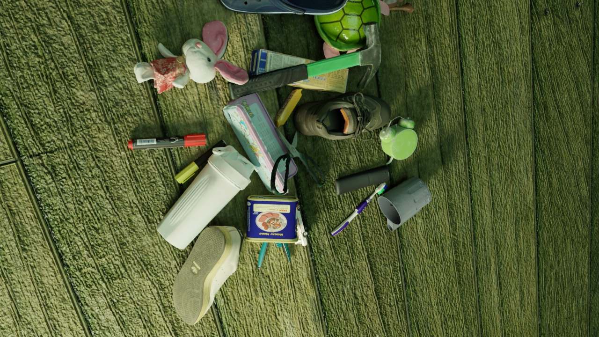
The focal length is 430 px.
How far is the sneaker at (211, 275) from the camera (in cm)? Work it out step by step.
Edges: (233, 226), (181, 318)
True size across the line of sight ≈ 22.4 cm
Size in pixels = √((233 − 181)² + (318 − 226)²) = 106 px
Depth = focal length × true size / size in pixels = 430 × 22.4 / 106 = 90.9 cm
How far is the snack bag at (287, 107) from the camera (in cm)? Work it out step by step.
Edges: (300, 88), (276, 126)
True size across the line of sight ≈ 9.7 cm
Size in pixels = √((300 − 276)² + (126 − 88)²) = 45 px
Depth = focal length × true size / size in pixels = 430 × 9.7 / 45 = 92.7 cm
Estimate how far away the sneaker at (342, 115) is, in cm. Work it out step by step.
Edges: (295, 128), (389, 106)
True size across the line of sight ≈ 20.7 cm
Size in pixels = √((389 − 295)² + (128 − 106)²) = 97 px
Depth = focal length × true size / size in pixels = 430 × 20.7 / 97 = 91.8 cm
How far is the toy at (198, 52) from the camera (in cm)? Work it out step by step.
Edges: (136, 79), (227, 38)
True size across the line of sight ≈ 18.6 cm
Size in pixels = √((227 − 136)² + (79 − 38)²) = 100 px
Depth = focal length × true size / size in pixels = 430 × 18.6 / 100 = 80.0 cm
